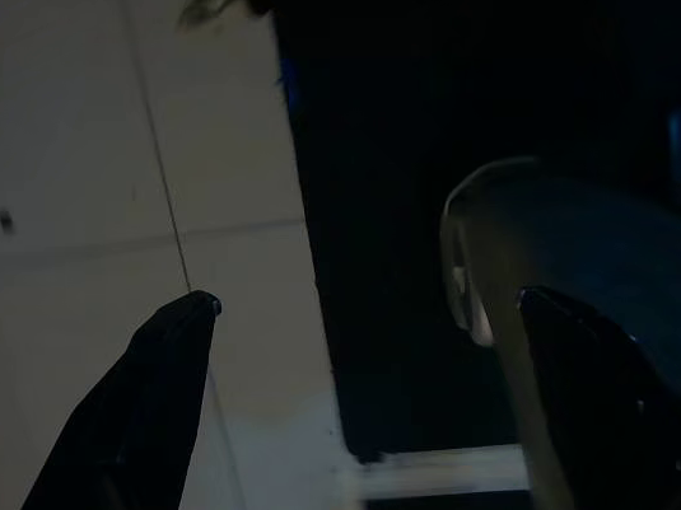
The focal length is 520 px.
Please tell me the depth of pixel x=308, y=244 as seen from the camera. 58.3 centimetres
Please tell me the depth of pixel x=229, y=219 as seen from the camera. 60.3 centimetres
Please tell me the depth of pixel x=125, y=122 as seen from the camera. 60.5 centimetres
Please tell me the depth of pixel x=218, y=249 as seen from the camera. 61.5 centimetres
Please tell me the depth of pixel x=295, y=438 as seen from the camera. 64.7 centimetres
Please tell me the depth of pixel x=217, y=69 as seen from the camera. 56.4 centimetres
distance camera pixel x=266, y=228 59.4 centimetres
